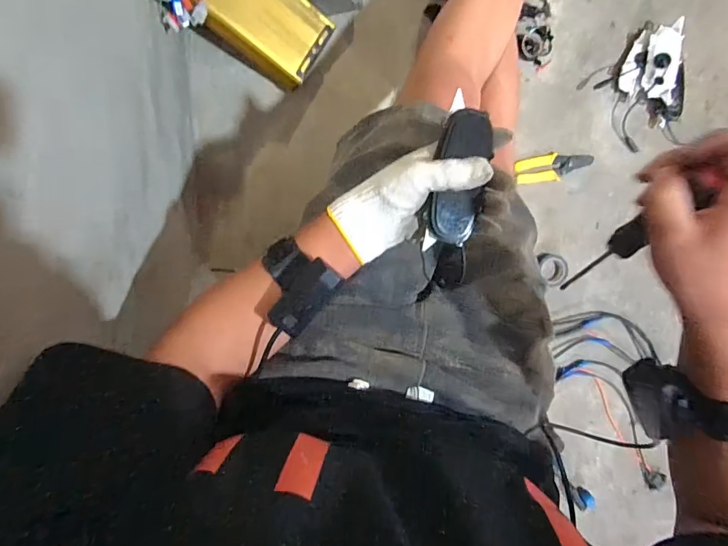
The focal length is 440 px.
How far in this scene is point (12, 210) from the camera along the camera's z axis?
32.3 centimetres

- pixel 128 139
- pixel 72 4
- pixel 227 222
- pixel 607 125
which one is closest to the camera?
pixel 72 4

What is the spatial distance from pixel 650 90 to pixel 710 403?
27.18 inches

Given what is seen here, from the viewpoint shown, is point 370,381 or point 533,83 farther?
point 533,83

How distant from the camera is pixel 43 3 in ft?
1.17

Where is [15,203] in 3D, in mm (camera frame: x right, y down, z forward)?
(-247, -50, 326)

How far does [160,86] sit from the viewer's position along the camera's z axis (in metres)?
0.61

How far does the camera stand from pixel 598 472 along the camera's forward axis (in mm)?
922

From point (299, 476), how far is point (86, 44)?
42.9cm

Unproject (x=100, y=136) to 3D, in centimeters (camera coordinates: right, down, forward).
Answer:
(-26.3, -13.8, 45.1)

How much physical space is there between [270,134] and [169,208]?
23.1cm

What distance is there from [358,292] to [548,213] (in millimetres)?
558

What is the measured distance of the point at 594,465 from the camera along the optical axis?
923 millimetres

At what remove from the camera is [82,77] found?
1.353 ft

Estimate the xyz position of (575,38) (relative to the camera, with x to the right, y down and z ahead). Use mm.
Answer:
(404, -446, 801)

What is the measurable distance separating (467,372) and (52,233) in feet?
1.26

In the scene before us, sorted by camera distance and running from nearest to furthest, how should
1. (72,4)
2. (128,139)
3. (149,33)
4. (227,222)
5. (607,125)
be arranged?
(72,4)
(128,139)
(149,33)
(227,222)
(607,125)

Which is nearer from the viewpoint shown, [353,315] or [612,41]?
[353,315]

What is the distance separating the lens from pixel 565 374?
35.19 inches

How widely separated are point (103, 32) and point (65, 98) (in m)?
0.12

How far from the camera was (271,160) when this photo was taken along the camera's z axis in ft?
2.52

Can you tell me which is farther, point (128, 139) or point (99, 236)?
point (128, 139)

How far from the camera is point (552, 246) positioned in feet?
2.79
